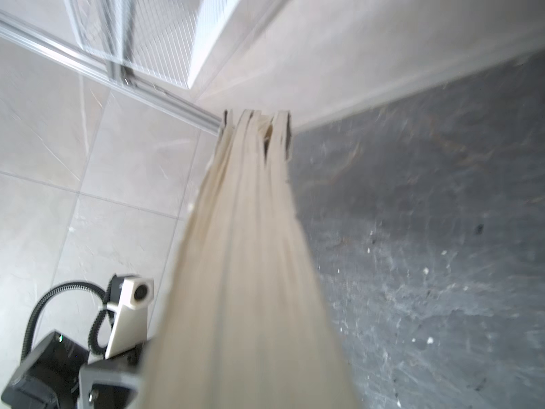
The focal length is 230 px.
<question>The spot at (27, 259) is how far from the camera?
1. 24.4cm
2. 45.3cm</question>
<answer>2</answer>
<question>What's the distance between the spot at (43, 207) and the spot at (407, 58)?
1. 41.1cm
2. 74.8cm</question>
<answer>2</answer>
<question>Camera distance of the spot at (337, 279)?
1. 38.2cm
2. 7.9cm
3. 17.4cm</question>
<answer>1</answer>
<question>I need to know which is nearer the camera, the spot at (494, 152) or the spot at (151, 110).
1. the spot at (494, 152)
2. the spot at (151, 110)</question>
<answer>1</answer>
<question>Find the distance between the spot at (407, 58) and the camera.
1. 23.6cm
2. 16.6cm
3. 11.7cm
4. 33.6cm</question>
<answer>4</answer>
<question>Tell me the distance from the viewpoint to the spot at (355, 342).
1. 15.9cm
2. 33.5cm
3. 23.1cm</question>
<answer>2</answer>
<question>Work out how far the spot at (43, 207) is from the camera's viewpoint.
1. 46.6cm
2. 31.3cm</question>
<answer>1</answer>
